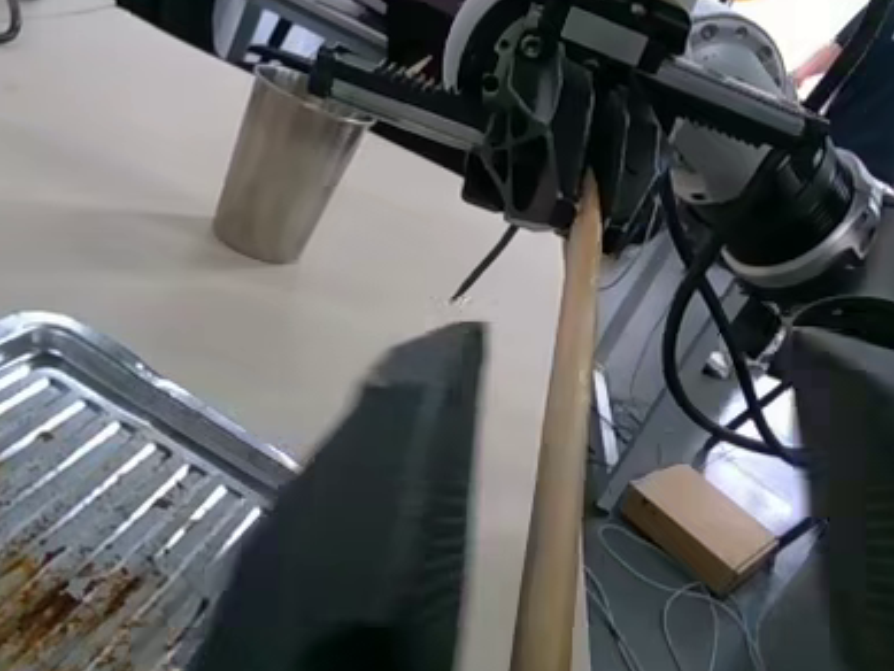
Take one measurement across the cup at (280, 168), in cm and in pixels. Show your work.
Physical size ≈ 5.5 cm
Edges: (235, 143), (331, 197)
Size in the image = √((331 − 235)² + (197 − 143)²) = 110 px
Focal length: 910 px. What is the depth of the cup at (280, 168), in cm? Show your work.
Distance = focal length × physical size ÷ size in the image = 910 × 5.5 ÷ 110 = 45.5 cm
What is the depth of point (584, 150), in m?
0.177
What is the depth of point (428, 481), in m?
0.072
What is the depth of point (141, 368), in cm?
30.9
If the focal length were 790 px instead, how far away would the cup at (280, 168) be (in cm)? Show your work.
Distance = focal length × physical size ÷ size in the image = 790 × 5.5 ÷ 110 = 39.5 cm
